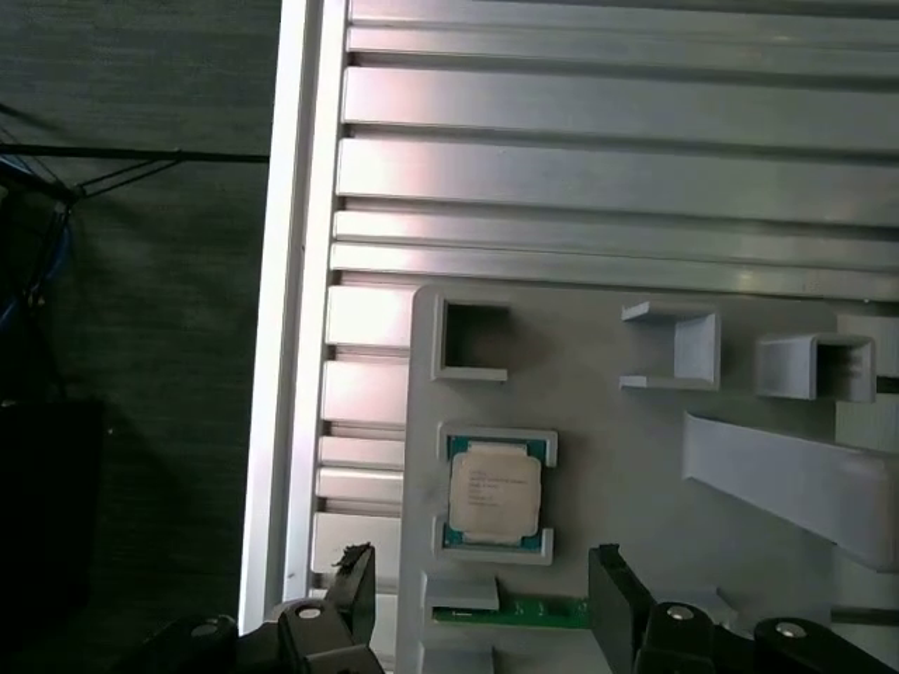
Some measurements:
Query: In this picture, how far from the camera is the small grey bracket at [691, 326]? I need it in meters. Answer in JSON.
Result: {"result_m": 0.263}
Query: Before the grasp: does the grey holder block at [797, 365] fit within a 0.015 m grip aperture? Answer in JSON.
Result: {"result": false}
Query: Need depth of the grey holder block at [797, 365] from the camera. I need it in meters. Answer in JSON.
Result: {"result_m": 0.251}
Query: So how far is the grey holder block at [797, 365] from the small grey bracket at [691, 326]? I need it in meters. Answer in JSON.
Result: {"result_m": 0.048}
